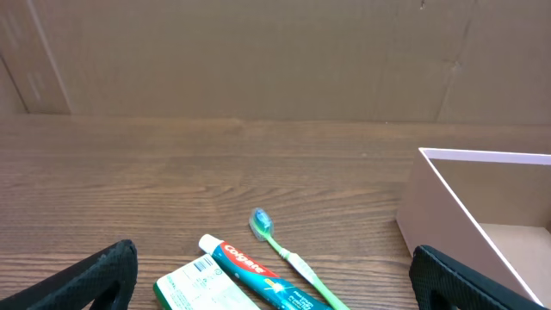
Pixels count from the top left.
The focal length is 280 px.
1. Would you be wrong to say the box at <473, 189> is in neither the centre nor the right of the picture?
yes
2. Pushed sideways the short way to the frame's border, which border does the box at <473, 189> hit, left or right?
right
